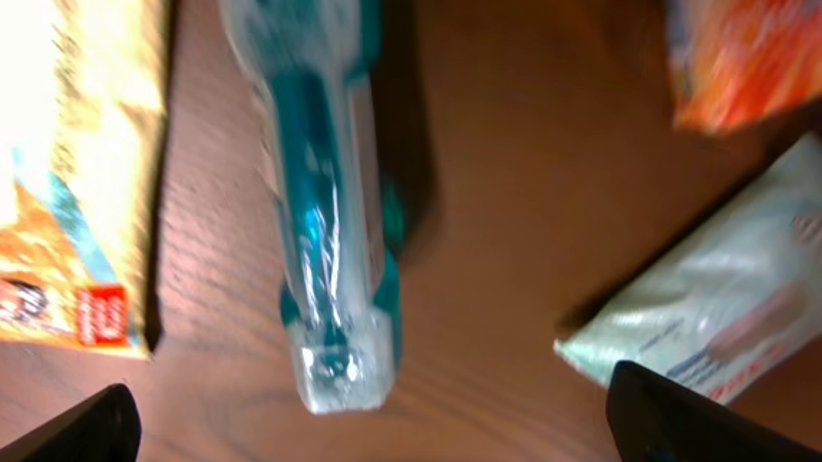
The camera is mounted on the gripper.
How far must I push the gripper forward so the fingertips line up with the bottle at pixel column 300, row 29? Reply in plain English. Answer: Approx. 0.039 m.
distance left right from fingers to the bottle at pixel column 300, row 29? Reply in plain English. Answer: From here, 0.013 m to the left.
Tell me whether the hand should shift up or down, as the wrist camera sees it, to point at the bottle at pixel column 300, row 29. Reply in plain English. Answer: Up, as the camera sees it.
